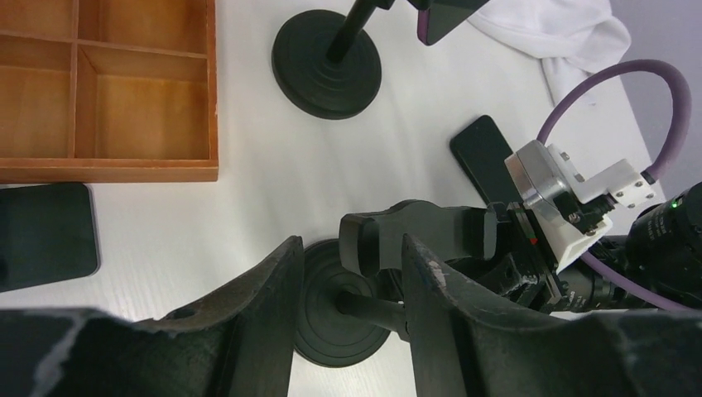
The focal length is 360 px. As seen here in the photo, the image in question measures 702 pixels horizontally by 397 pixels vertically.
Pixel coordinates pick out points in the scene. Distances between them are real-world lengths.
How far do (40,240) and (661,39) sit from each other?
2.624ft

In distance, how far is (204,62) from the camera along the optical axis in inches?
10.87

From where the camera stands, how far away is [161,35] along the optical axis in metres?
0.303

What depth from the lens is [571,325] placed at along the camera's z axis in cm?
3.6

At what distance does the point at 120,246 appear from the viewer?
0.271 m

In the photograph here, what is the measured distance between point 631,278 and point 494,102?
0.266 meters

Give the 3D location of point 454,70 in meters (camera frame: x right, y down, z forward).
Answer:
(0.116, -0.154, 0.424)

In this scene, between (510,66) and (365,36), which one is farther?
(510,66)

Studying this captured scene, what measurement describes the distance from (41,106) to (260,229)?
0.604ft

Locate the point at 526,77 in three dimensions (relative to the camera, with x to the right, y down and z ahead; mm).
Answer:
(223, -161, 468)

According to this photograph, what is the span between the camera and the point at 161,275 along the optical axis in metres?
0.278

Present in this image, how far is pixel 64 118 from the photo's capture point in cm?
26.7

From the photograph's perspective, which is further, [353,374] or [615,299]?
[353,374]

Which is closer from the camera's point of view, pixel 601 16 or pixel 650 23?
pixel 601 16

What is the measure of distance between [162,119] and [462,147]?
0.979 ft

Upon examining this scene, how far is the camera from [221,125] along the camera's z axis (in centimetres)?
31.4

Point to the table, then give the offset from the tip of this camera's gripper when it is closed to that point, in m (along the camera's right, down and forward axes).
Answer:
[249,124], offset (-0.095, -0.087, 0.174)

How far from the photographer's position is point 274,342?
0.289ft
